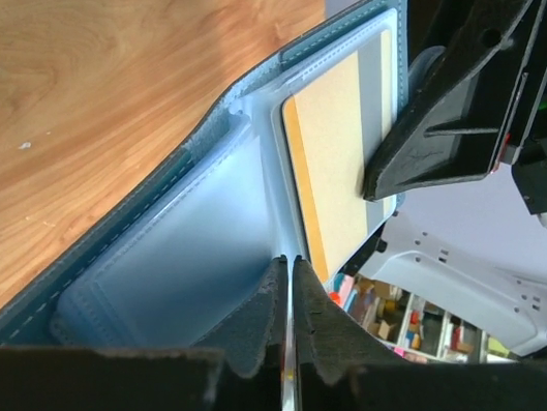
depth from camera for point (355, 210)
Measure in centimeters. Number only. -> 17.6
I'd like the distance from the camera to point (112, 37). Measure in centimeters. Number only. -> 28.3
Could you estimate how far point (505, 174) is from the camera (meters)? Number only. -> 0.669
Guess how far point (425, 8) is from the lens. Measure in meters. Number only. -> 0.194
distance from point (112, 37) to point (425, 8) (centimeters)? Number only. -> 19.0
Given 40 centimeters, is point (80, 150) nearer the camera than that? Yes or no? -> Yes
